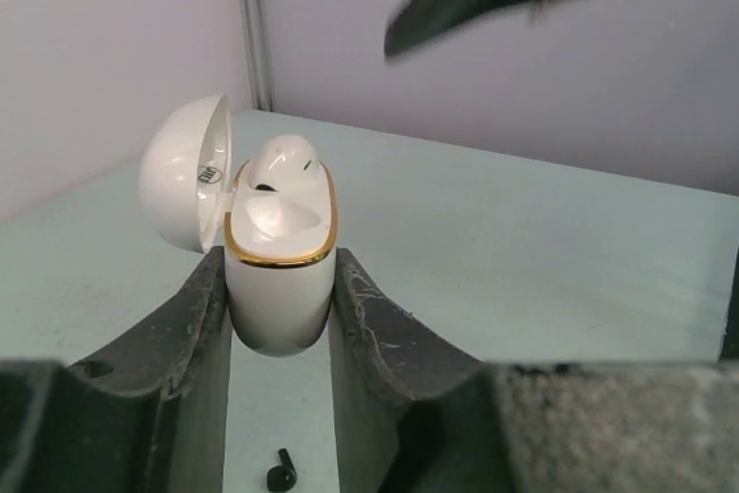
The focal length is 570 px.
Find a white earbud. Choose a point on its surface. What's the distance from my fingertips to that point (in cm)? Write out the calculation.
Where the fingertips would meet: pixel (286, 258), depth ≈ 14.9 cm
White earbud: pixel (286, 169), depth ≈ 12.8 cm
Forward = object depth - fingertip depth = 12.8 - 14.9 = -2.1 cm
Right of the fingertips ≈ 0.0 cm
Down from the fingertips ≈ -2.2 cm
Straight-line distance = sqrt(forward^2 + right^2 + down^2) = sqrt((-2.1)^2 + 0.0^2 + (-2.2)^2) = 3.0 cm
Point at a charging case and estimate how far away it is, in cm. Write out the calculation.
Pixel: (278, 225)
Opposite edges: (174, 113), (328, 311)
Size in the image = sqrt((328 - 174)^2 + (311 - 113)^2) = 251 px
Physical size ≈ 5.2 cm
Depth = focal length * physical size / size in the image = 570 * 5.2 / 251 = 11.8 cm
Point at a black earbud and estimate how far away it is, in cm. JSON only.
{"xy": [282, 473], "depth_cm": 34.2}
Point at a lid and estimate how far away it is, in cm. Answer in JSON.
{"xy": [185, 165], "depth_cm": 10.6}
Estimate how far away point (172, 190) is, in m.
0.10
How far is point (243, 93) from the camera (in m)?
0.98
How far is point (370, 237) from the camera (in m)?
0.58
